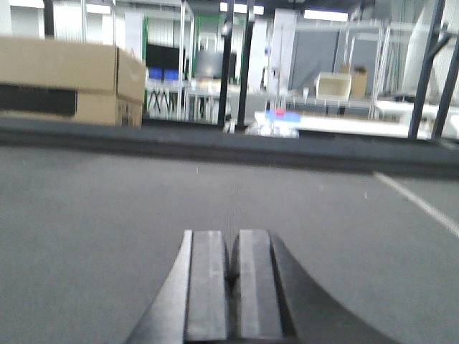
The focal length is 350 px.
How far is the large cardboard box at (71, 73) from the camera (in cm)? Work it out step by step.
True size ≈ 20.4 cm
Edge pixels: (67, 119), (74, 42)
Apparent size = sqrt((74 - 67)^2 + (119 - 42)^2) = 77 px
Distance = focal length * true size / apparent size = 350 * 20.4 / 77 = 92.7 cm
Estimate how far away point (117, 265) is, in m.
0.449
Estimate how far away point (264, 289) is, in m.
0.092
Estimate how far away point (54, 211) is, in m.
0.588
